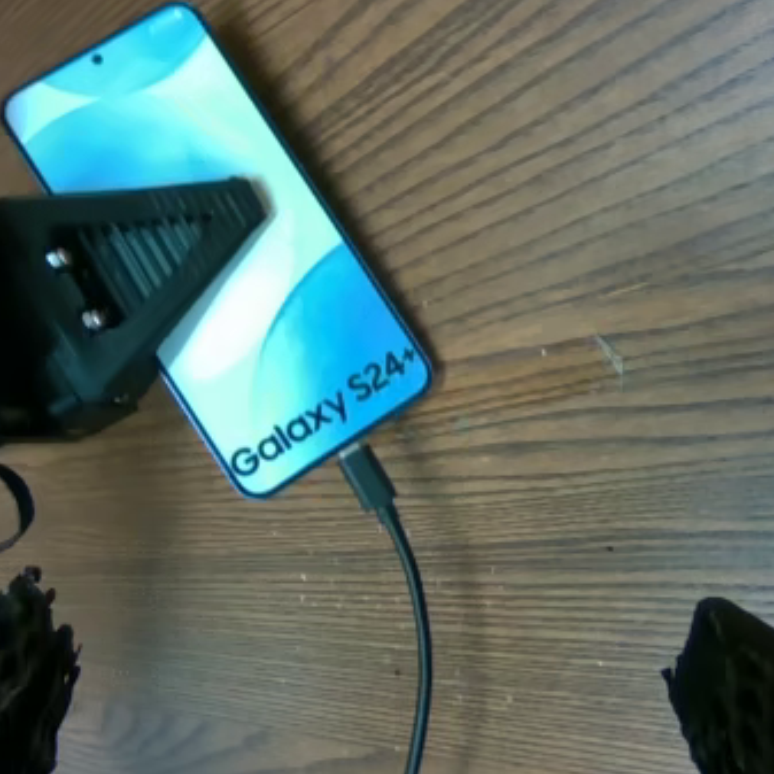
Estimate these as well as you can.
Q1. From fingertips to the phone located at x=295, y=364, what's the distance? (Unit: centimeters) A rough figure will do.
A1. about 16 centimeters

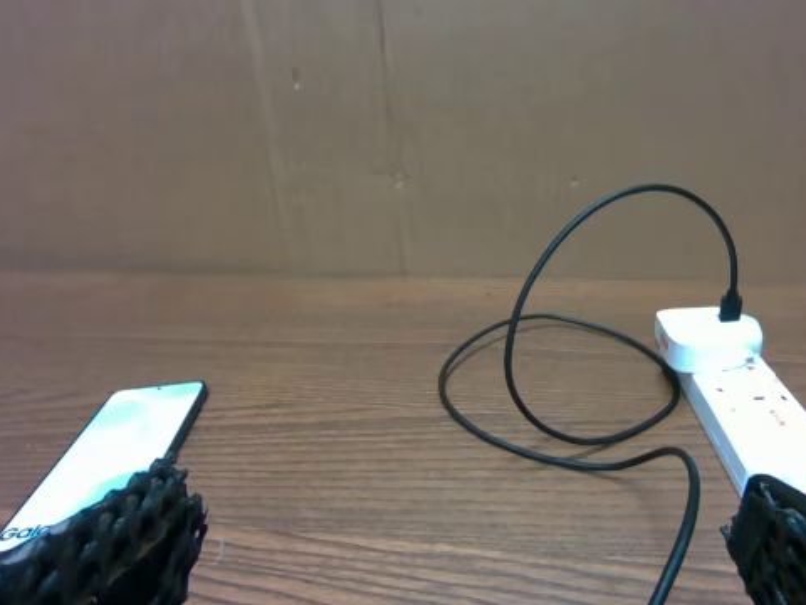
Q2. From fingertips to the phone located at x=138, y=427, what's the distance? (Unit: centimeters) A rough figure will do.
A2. about 39 centimeters

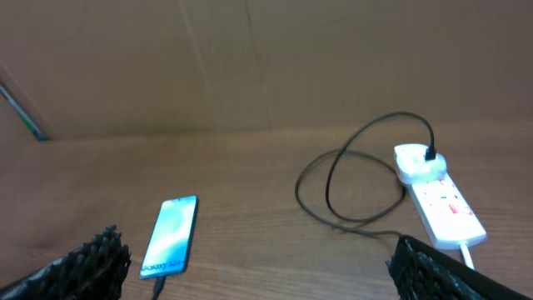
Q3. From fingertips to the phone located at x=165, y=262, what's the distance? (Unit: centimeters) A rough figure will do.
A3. about 39 centimeters

